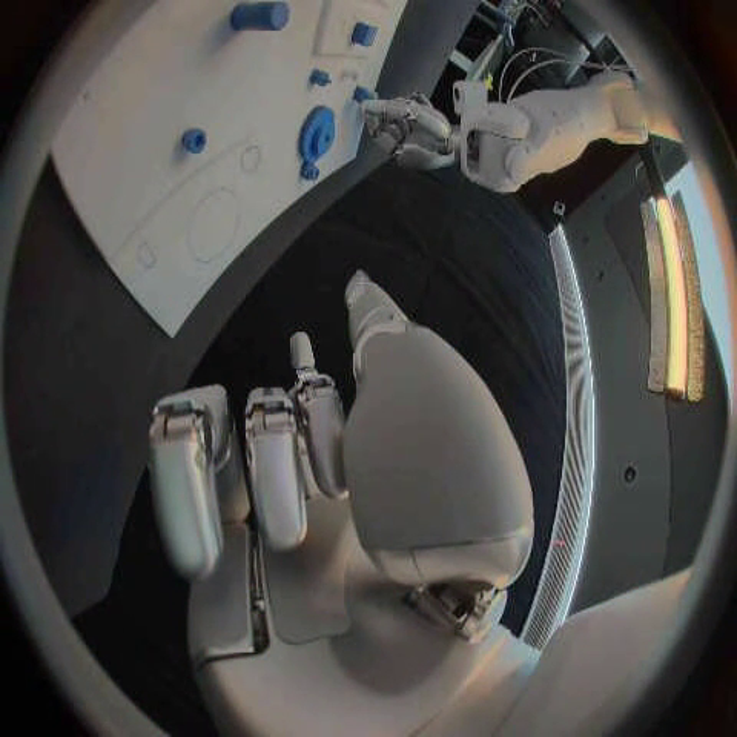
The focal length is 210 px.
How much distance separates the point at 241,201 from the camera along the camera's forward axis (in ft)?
0.54

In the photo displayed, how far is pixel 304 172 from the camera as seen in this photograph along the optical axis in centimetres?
22.1

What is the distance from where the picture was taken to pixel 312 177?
22.7 centimetres

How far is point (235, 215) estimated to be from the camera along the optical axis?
0.558ft

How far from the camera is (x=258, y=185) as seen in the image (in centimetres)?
17.3

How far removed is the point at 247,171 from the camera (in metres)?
0.15

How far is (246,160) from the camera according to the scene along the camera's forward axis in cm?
13.7
